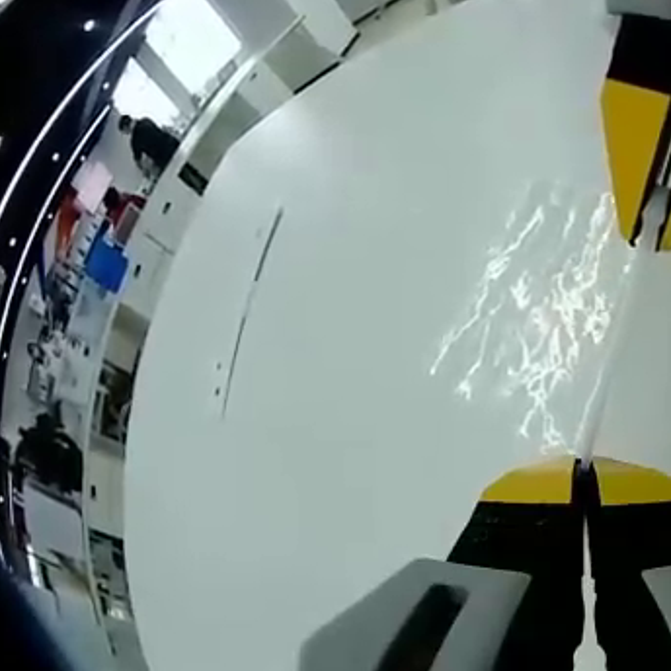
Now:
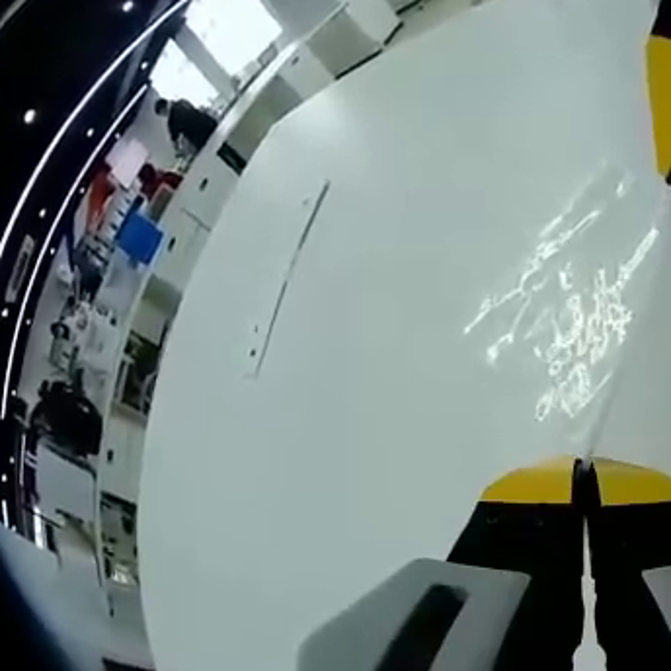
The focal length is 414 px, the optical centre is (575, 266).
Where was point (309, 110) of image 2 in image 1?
[267, 127]
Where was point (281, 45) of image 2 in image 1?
[240, 61]
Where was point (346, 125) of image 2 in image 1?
[305, 143]
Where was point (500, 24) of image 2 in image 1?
[454, 34]
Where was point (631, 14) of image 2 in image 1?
[582, 19]
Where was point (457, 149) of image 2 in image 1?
[413, 166]
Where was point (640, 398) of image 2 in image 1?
[608, 416]
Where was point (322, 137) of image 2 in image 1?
[280, 156]
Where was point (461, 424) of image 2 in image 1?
[431, 449]
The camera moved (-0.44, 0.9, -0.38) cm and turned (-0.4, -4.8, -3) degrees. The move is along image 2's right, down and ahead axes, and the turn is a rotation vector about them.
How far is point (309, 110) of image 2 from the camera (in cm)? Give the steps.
In image 1: (267, 127)
Lens distortion: too large to triangulate
Depth: about 82.9 cm
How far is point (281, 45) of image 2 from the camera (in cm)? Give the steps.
In image 1: (240, 61)
Lens distortion: too large to triangulate
Depth: about 349.4 cm
